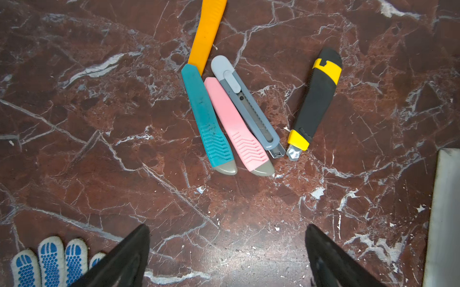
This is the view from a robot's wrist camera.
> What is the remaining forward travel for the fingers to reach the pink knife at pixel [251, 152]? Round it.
13 cm along the approach axis.
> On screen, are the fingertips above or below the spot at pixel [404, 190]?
In the camera image, the fingertips are below the spot at pixel [404, 190].
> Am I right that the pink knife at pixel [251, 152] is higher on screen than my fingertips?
Yes.
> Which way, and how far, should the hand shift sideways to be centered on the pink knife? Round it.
That's 3 cm right.
